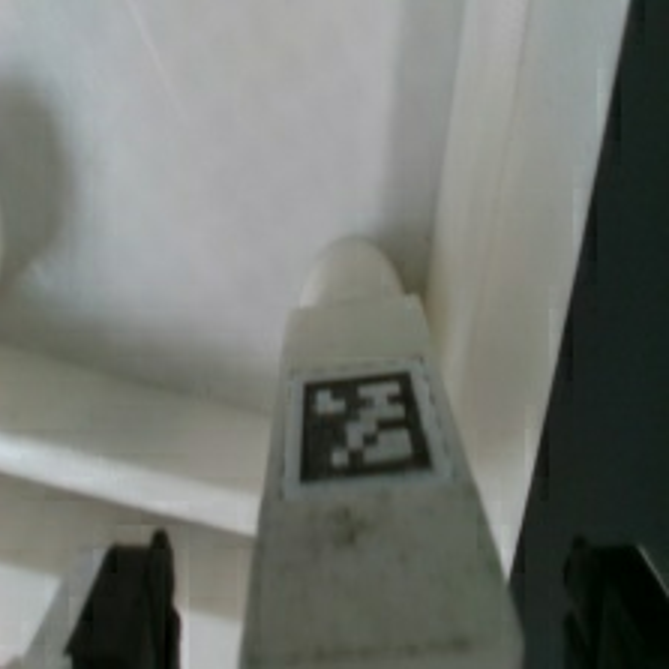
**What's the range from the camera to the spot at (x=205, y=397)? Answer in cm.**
14.2

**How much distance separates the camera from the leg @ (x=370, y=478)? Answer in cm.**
6.9

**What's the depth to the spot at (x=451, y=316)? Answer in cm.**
11.1

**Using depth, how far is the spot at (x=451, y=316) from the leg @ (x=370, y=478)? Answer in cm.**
4.9

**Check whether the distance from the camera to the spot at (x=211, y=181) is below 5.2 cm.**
no

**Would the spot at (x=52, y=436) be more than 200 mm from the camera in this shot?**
no

